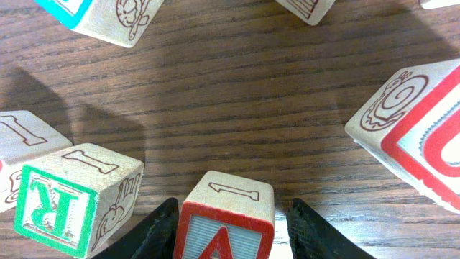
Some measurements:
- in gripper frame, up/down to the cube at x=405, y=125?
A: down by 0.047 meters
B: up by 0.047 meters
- B
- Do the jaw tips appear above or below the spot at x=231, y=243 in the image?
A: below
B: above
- B
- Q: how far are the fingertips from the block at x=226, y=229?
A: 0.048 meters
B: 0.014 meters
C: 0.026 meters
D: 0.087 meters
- C
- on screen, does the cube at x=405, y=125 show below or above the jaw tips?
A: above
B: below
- A
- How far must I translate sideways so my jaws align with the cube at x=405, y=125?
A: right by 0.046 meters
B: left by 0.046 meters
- A
